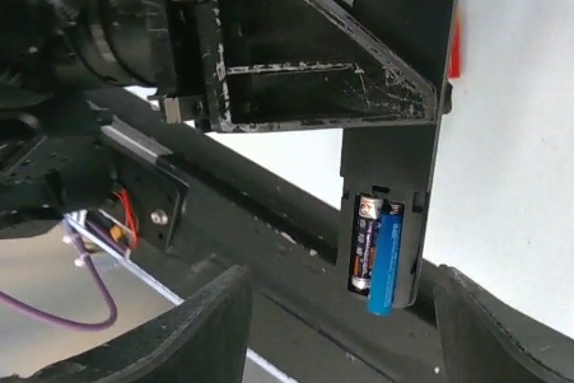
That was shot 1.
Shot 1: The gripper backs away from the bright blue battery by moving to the left.
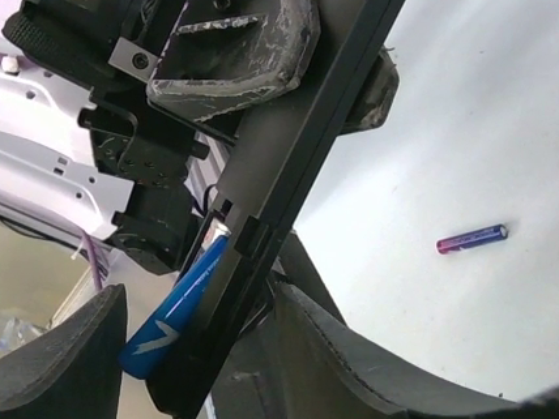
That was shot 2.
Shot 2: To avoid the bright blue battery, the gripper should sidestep right.
